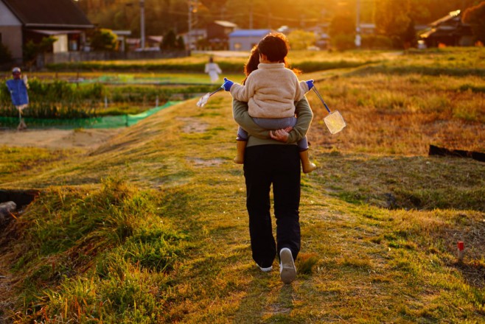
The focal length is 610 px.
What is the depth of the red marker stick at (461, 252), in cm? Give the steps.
Edges: (460, 240), (461, 261)
Real size ≈ 17.3 cm
Size in pixels = sqrt((461 - 460)^2 + (261 - 240)^2) = 21 px
Depth = focal length * real size / size in pixels = 610 * 17.3 / 21 = 502.5 cm
